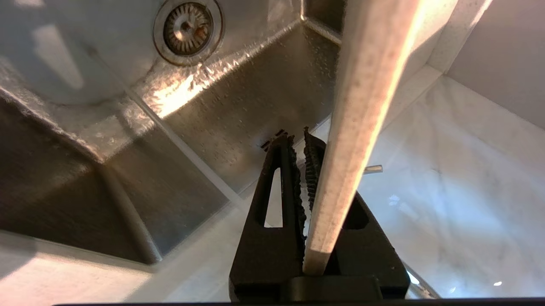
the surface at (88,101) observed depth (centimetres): 38.1
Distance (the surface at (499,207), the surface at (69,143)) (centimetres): 70.0
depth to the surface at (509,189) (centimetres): 48.1
